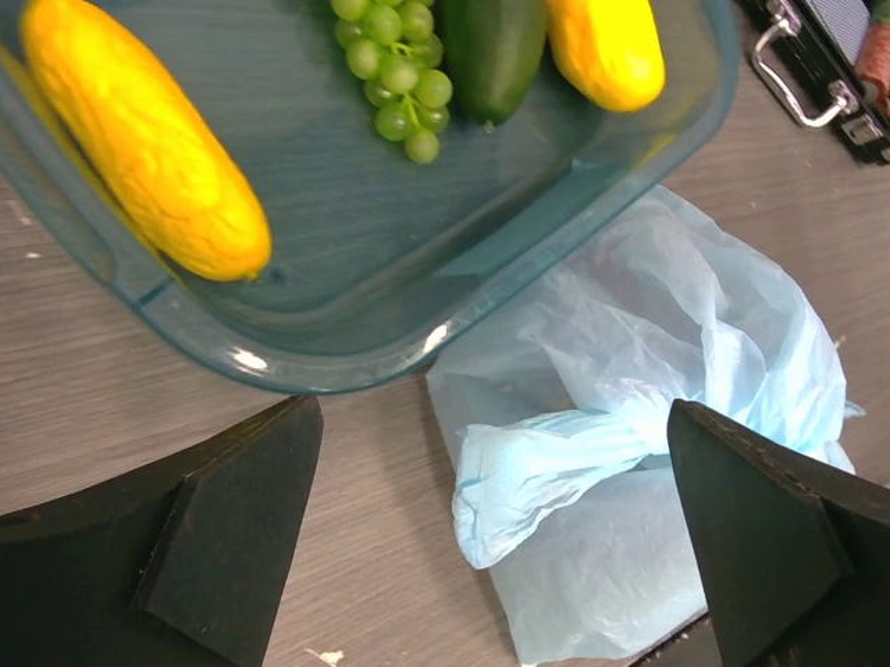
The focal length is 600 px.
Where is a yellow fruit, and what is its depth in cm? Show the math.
Location: (604, 35)
Edges: (554, 56), (662, 56)
Span in the image = 662 - 554 = 108 px
Physical span ≈ 6.6 cm
Depth = focal length · physical span / span in the image = 600 · 6.6 / 108 = 36.7 cm
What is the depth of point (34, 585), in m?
0.058
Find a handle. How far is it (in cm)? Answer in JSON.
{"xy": [787, 96], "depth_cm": 51.8}
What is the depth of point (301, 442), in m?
0.135
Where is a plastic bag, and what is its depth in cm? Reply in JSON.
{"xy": [665, 318], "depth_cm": 26.1}
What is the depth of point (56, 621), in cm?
6.2
